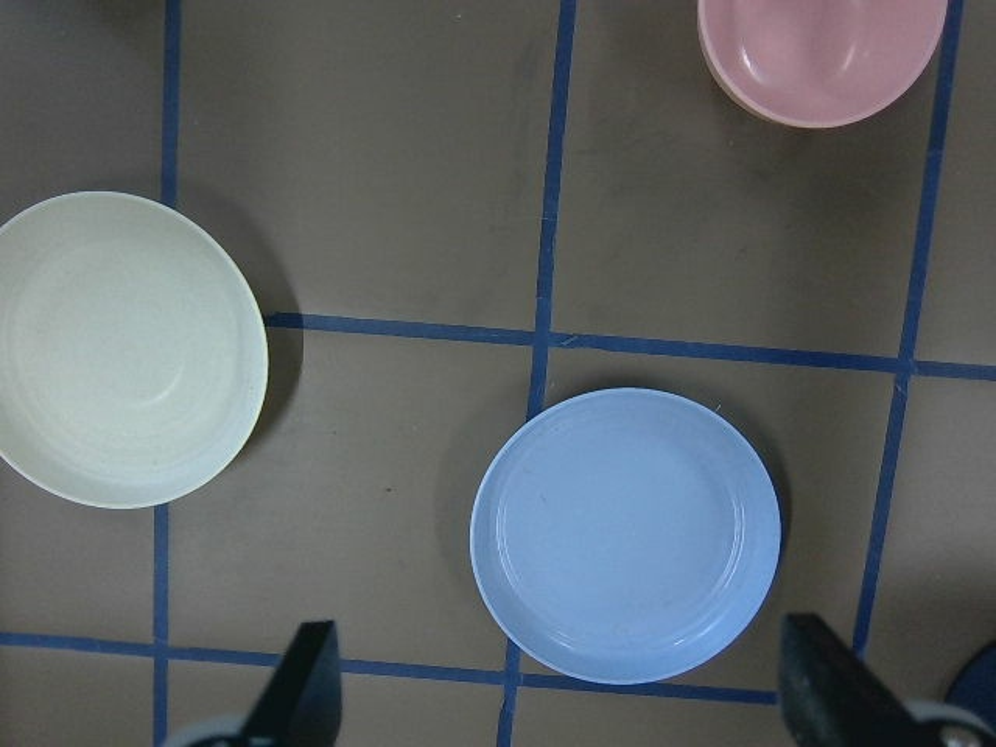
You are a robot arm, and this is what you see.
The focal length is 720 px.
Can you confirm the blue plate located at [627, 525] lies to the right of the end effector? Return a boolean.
True
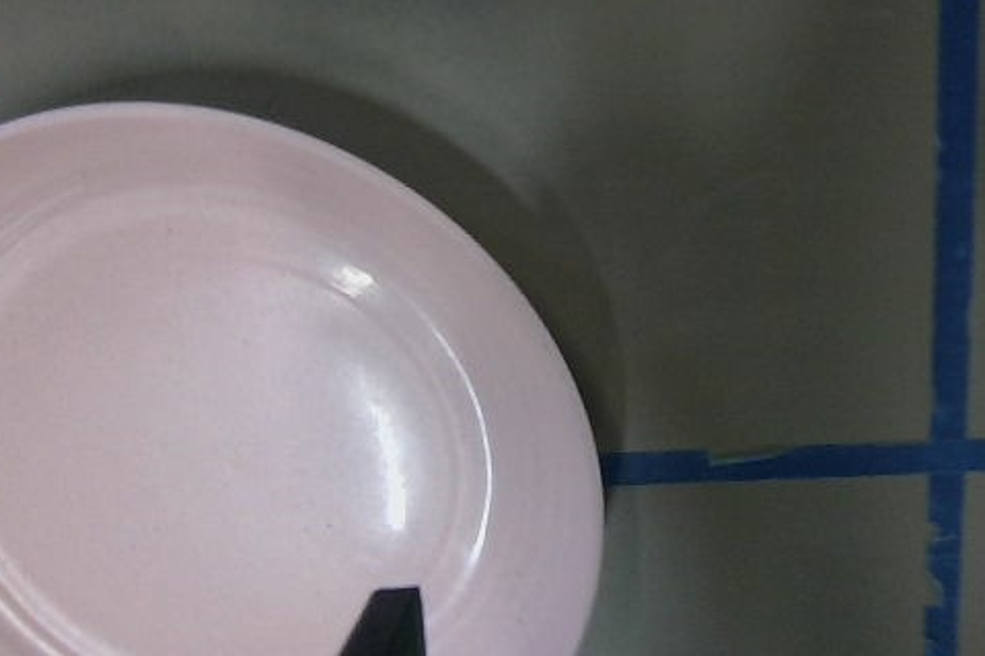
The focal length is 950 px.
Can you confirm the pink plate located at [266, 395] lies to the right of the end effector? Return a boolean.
False
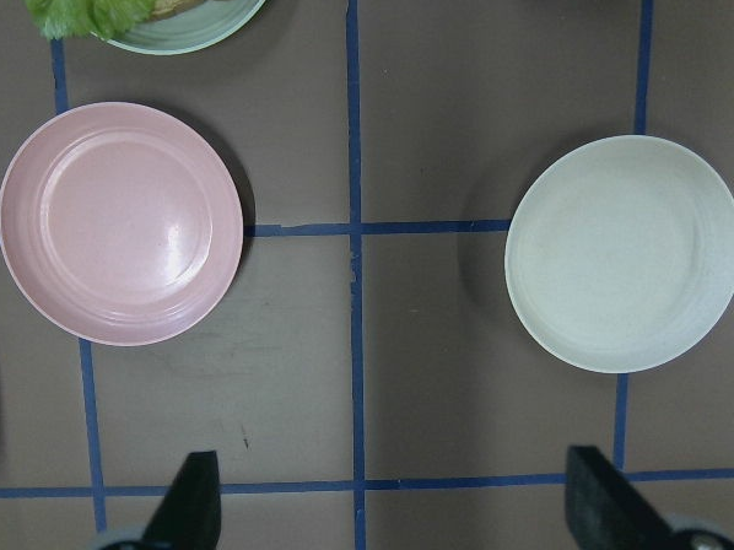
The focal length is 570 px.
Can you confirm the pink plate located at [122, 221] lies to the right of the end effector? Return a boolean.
False
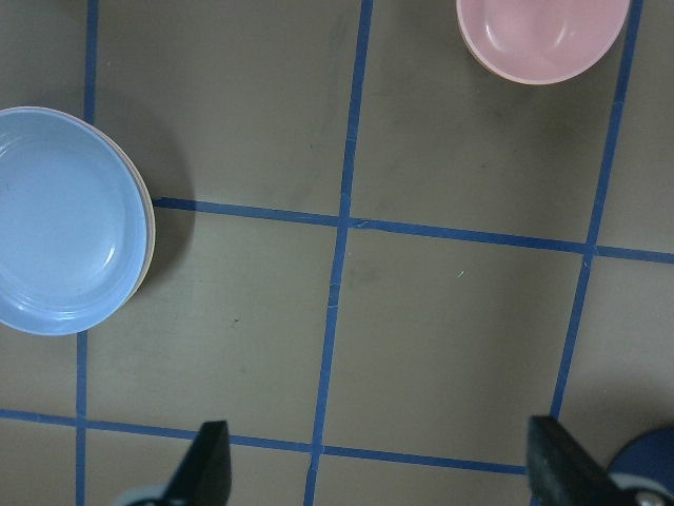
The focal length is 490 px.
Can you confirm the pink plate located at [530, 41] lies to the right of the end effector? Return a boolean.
True
